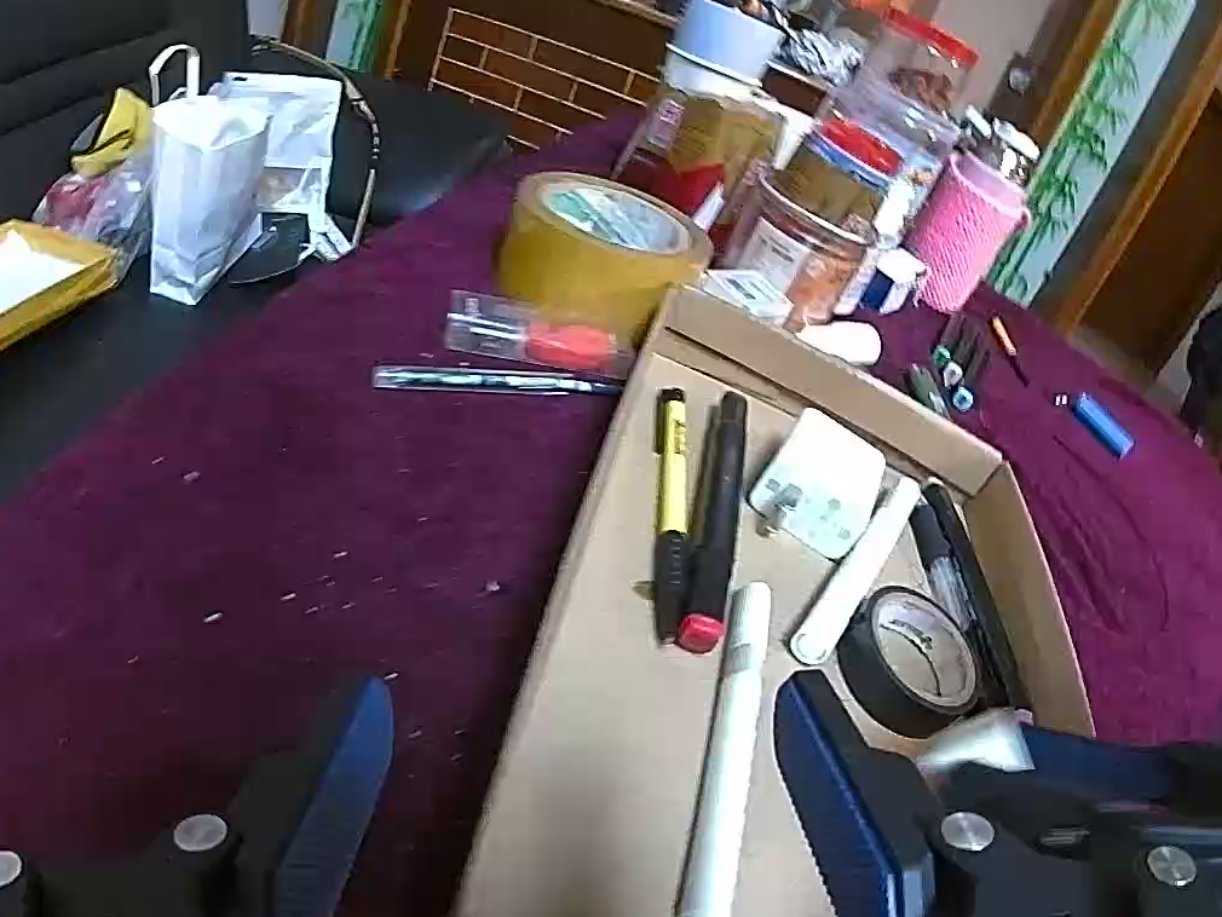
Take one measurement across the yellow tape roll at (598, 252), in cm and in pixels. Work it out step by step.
Actual size ≈ 9.0 cm
Edges: (510, 219), (675, 285)
Size in pixels = sqrt((675 - 510)^2 + (285 - 219)^2) = 178 px
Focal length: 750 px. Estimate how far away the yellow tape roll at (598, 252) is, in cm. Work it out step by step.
Distance = focal length * actual size / size in pixels = 750 * 9.0 / 178 = 37.9 cm
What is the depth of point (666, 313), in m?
0.34
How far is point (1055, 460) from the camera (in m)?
0.49
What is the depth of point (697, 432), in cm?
33.2
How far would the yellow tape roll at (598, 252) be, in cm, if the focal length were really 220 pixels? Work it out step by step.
Distance = focal length * actual size / size in pixels = 220 * 9.0 / 178 = 11.1 cm
